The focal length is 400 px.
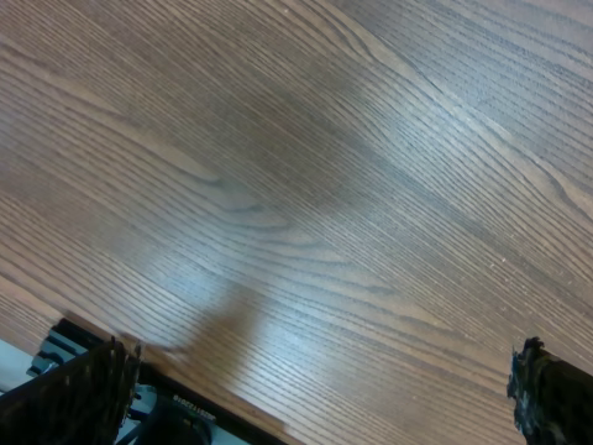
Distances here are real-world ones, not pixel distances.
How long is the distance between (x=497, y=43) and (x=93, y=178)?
35.0cm

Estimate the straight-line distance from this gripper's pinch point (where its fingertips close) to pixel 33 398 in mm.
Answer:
56

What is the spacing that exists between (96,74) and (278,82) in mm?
147

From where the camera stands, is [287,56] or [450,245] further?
[450,245]

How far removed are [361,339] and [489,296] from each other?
12.5cm

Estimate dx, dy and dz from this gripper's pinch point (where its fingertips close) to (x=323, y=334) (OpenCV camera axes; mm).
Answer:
(19, 73, 287)

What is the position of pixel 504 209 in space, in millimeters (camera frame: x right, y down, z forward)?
(178, -11, 328)

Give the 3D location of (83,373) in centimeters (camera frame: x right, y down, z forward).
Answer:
(-4.1, 3.0, 8.1)

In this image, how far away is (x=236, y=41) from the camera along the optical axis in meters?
0.315

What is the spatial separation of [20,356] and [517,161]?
0.508 m

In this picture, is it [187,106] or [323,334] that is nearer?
[187,106]

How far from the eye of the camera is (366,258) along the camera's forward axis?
1.165 ft

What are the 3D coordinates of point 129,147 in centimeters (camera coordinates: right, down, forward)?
(-14.0, -6.3, 34.9)

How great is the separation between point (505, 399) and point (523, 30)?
33.8 cm

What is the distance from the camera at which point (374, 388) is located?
0.394 m

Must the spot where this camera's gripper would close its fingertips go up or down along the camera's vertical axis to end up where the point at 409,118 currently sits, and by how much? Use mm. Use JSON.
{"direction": "up", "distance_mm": 118}

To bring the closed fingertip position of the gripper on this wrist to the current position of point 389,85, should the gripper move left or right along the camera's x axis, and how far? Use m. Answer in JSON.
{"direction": "right", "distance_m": 0.067}

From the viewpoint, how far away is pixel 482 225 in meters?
0.335

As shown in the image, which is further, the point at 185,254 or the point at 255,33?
the point at 185,254

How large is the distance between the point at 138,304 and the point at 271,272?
0.133 meters

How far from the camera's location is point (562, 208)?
32.3cm

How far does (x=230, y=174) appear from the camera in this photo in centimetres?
34.6

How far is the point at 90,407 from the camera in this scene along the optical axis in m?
0.084

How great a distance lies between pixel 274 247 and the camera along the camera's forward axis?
1.185 feet

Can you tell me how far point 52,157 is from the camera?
360 millimetres
